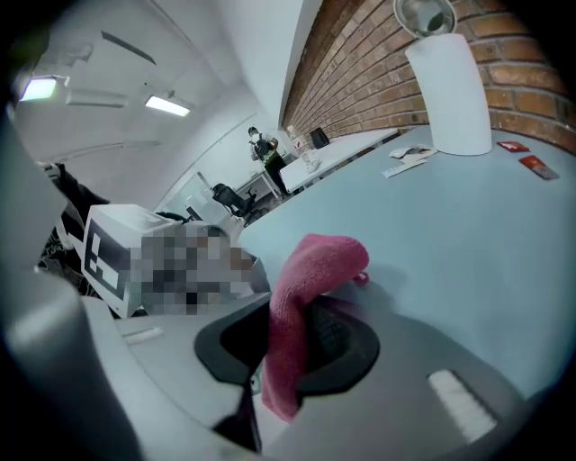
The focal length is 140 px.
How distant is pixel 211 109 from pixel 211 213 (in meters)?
2.92

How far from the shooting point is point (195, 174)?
3.24m

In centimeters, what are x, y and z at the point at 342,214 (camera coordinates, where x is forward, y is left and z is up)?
(21.8, -8.7, 1.9)

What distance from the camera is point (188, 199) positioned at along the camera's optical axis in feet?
11.46

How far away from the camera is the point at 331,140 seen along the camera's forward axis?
1057mm

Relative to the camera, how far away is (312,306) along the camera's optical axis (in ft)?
0.26

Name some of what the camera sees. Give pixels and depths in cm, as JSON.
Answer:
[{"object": "pink cloth", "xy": [314, 261], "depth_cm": 8.9}]

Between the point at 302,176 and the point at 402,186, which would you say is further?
the point at 302,176

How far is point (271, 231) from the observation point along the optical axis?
0.32 meters

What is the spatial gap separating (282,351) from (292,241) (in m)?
0.18

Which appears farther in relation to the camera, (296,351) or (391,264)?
(391,264)

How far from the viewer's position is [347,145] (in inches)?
24.39

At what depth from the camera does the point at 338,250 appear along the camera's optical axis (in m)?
0.09

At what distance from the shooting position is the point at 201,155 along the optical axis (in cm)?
304.5

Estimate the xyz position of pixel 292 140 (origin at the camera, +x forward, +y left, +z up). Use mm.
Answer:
(626, -14, 436)

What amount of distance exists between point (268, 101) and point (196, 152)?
2493 mm

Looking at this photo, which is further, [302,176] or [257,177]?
[257,177]

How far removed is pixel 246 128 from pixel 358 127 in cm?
328.9
